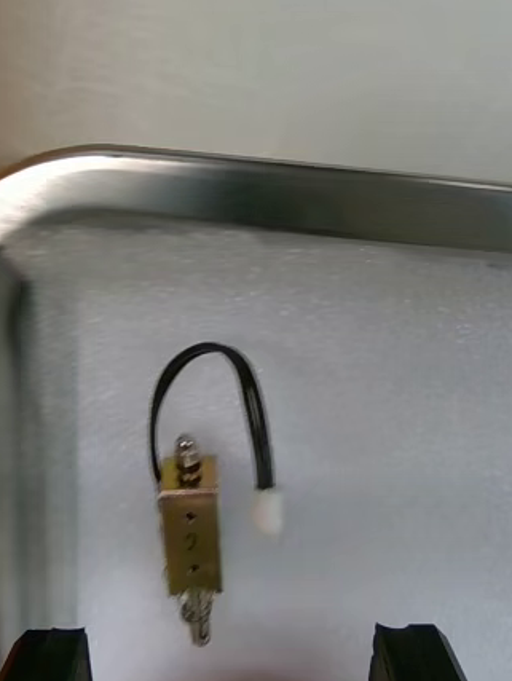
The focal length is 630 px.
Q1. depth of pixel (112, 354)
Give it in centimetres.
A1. Around 14.5 centimetres

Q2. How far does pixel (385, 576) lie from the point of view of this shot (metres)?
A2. Around 0.170 metres

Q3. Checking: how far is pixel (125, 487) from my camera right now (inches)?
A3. Around 6.1 inches

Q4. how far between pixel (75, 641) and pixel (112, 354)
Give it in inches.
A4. Around 2.6 inches

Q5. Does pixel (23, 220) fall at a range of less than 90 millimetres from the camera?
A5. No

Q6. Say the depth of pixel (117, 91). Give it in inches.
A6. Around 5.2 inches

